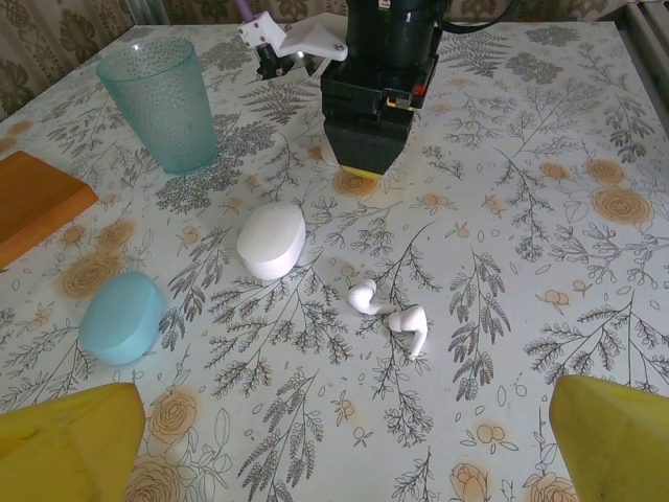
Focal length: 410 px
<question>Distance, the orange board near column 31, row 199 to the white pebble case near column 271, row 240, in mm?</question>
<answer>Just about 234 millimetres.</answer>
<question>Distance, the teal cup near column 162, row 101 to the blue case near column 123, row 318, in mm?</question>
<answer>Just about 170 millimetres.</answer>
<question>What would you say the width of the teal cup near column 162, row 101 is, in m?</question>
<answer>0.069 metres or so.</answer>
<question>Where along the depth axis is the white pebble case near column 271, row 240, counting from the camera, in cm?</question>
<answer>Around 27.5 centimetres.</answer>
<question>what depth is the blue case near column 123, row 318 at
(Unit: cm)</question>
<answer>Around 24.5 centimetres.</answer>
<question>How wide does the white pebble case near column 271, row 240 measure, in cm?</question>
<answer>I'd estimate 4.5 centimetres.</answer>
